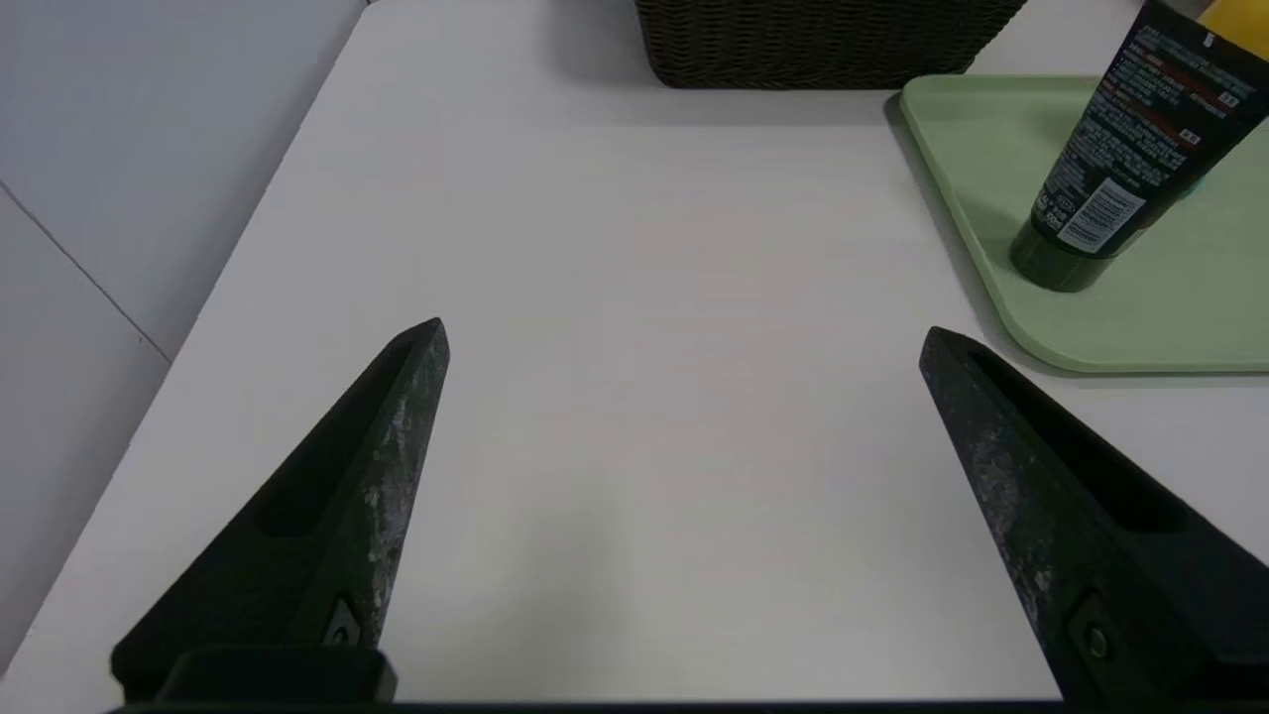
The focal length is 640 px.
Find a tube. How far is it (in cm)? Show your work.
Position in the image: (1120, 160)
Edges: (1087, 105), (1206, 174)
Size in pixels = √((1206 - 1087)² + (174 - 105)²) = 138 px
Actual size ≈ 6.2 cm
Depth = focal length · actual size / size in pixels = 640 · 6.2 / 138 = 28.8 cm
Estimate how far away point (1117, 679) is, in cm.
7.2
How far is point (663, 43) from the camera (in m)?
0.438
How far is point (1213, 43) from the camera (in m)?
0.259
